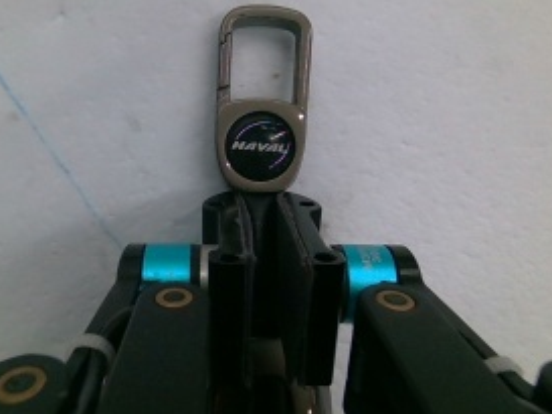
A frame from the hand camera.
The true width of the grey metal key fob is 2.2 cm.
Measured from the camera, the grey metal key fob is 8.2 cm away.
